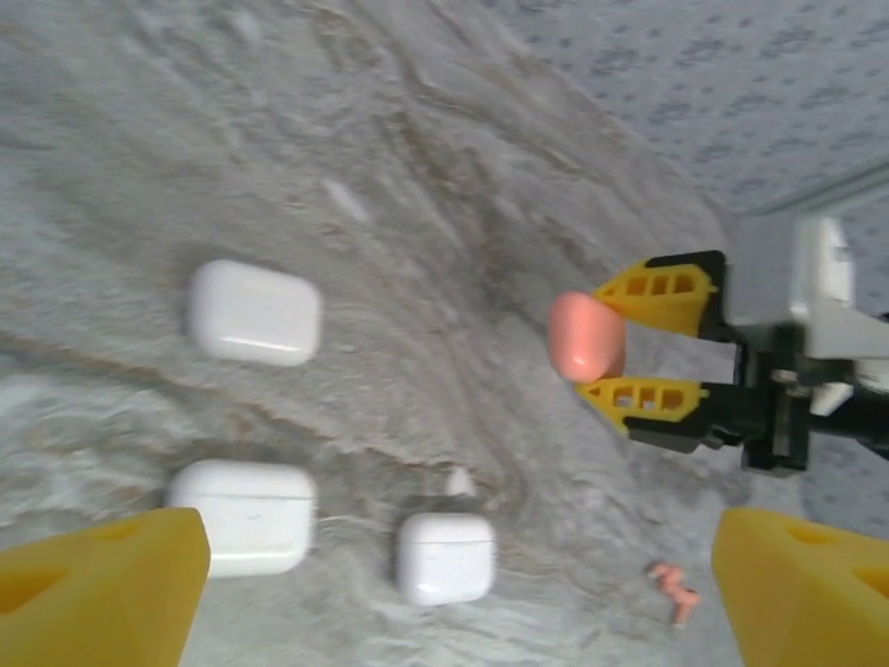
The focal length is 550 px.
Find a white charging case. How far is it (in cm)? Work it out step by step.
Location: (254, 506)
Edge pixels: (241, 463), (241, 575)
Apparent span = 575 - 463 = 112 px
Actual span ≈ 4.4 cm
Distance = focal length · actual span / apparent span = 550 · 4.4 / 112 = 21.6 cm
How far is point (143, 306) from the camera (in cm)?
23.1
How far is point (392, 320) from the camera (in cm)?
32.0
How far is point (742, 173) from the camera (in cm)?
76.1
